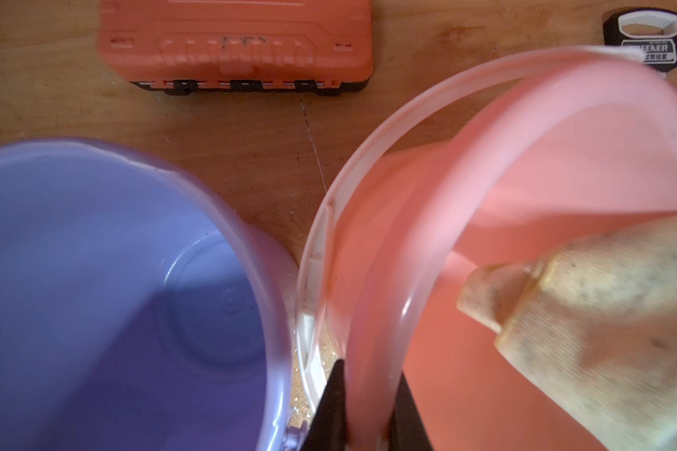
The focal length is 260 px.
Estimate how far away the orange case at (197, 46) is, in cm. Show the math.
True size ≈ 25.5 cm
Opposite edges: (98, 46), (371, 46)
Apparent size = 371 - 98 = 273 px
Distance = focal length · true size / apparent size = 260 · 25.5 / 273 = 24.3 cm
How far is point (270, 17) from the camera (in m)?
0.255
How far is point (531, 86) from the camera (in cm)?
6.7
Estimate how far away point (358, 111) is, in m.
0.311
